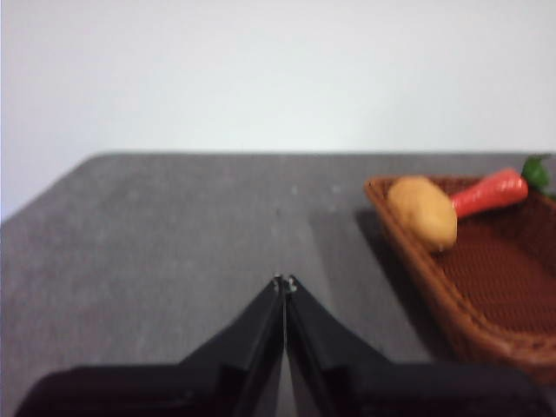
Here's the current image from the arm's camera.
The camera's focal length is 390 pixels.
**depth from camera for the surface at [102, 368]
Round it. Use a full sentence.**
From the viewpoint of this photo, the surface at [102, 368] is 6 centimeters away.

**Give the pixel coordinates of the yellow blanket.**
I can't find the yellow blanket in this picture.

**From the camera, how far is the surface at [490, 222]? Round it. Use a full sentence.**
The z-distance from the camera to the surface at [490, 222] is 47 centimeters.

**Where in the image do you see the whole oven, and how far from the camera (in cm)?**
I can't tell, because I don't see any whole oven.

**I'd like the distance from the camera to the red vegetable. Round it. Use a full sentence.**
The z-distance from the camera to the red vegetable is 44 centimeters.

**Give the pixel coordinates of the potato.**
[423, 212]

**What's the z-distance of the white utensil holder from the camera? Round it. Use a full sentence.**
I don't see any white utensil holder in this image.

